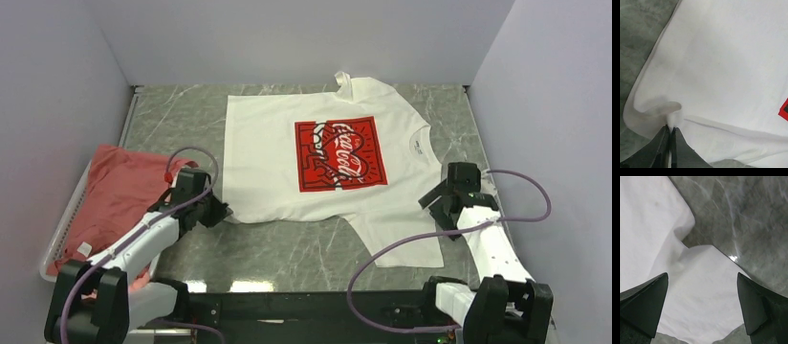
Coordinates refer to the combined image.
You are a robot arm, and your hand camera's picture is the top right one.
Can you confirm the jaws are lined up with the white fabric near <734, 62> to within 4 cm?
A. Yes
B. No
B.
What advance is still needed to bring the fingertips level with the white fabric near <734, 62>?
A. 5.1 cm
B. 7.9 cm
B.
